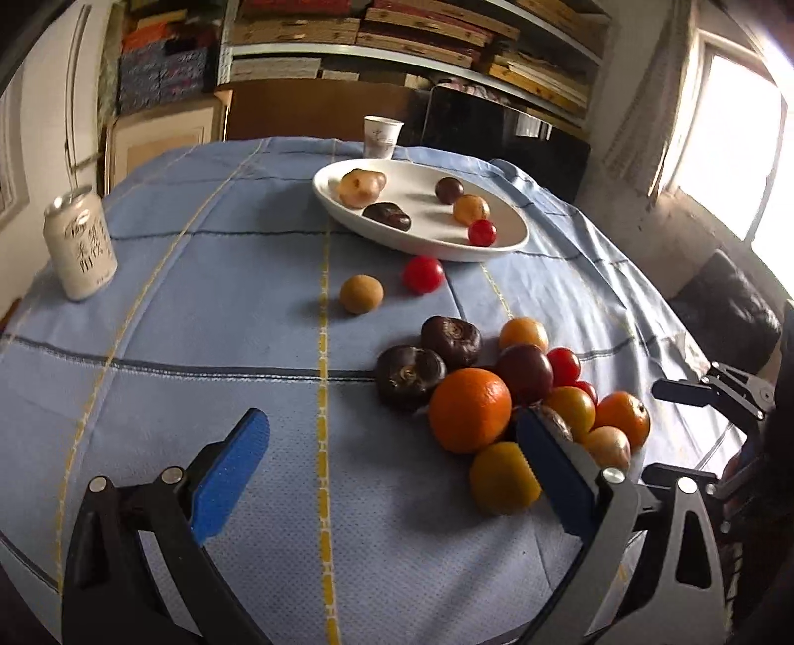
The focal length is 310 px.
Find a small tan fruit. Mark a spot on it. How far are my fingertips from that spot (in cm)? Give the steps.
Where the fingertips would meet: pixel (392, 406), depth ≈ 13.1 cm
Small tan fruit: pixel (361, 294), depth ≈ 20.6 cm
Ahead = object depth − fingertip depth = 20.6 − 13.1 = 7.5 cm
Right of the fingertips ≈ -2.1 cm
Down from the fingertips ≈ -5.7 cm
Total distance = √(ahead² + right² + down²) = √(7.5² + (-2.1)² + (-5.7)²) = 9.7 cm
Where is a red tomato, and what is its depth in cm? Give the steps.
Position in the image: (423, 274)
Edges: (407, 289), (438, 261)
Span in the image = √((438 − 407)² + (289 − 261)²) = 42 px
Real span ≈ 3.3 cm
Depth = focal length × real span ÷ span in the image = 310 × 3.3 ÷ 42 = 24.4 cm
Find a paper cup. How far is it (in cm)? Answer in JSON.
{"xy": [382, 137], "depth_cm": 47.4}
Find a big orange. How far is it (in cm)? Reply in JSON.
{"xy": [469, 410], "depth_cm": 13.6}
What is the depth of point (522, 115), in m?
1.100
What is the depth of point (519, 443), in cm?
10.6
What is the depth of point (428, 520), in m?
0.123
